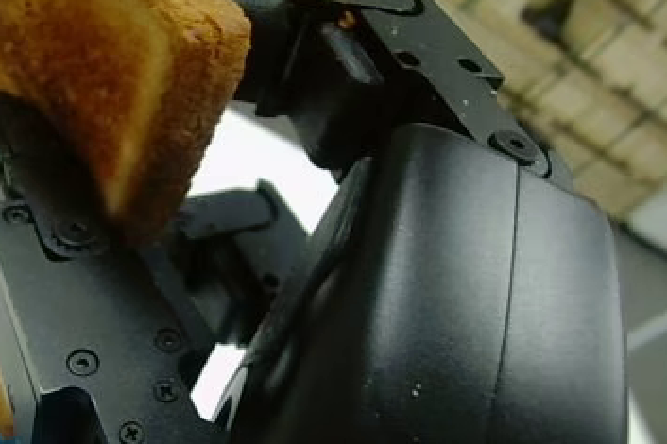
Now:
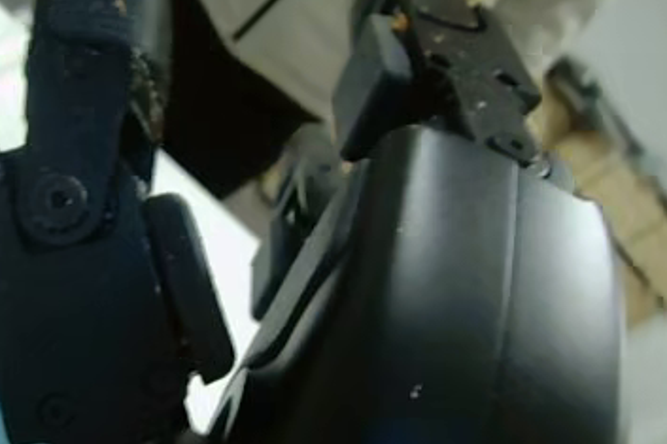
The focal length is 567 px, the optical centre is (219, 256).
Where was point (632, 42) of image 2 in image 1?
out of view
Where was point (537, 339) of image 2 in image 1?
on the gripper
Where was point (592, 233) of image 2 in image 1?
on the gripper
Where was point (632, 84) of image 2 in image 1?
out of view
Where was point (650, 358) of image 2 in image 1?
out of view
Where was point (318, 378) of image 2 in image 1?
on the gripper
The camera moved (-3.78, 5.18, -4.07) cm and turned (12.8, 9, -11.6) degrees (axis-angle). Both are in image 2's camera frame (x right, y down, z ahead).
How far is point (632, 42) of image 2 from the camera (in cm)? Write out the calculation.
Same point in image 1: out of view, so can't triangulate
Depth by eye: about 273.9 cm
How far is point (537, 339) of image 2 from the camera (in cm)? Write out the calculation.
Same point in image 1: it moves with the camera, so can't triangulate
Depth by eye: about 6.7 cm
